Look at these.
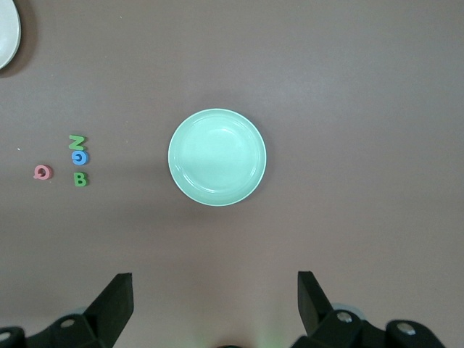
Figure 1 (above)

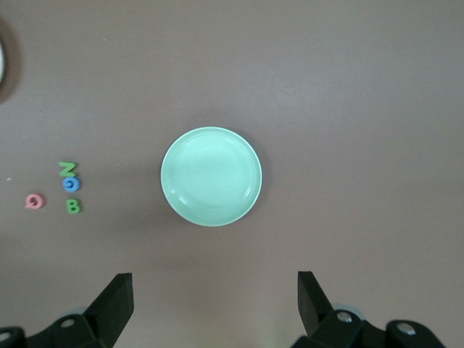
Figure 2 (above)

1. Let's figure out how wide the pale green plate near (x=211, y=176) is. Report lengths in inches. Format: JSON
{"value_in": 7.8}
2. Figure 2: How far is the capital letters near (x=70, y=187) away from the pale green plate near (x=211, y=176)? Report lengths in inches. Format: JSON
{"value_in": 11.6}
